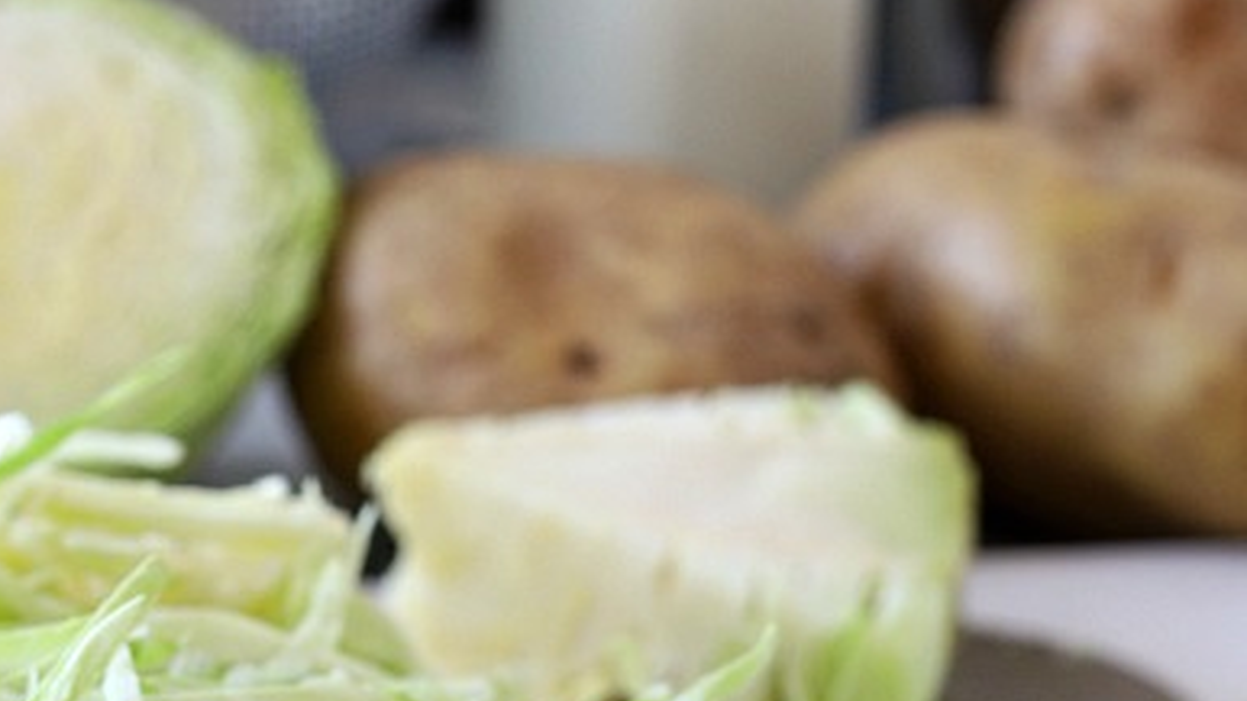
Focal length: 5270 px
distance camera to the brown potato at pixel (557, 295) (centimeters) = 91
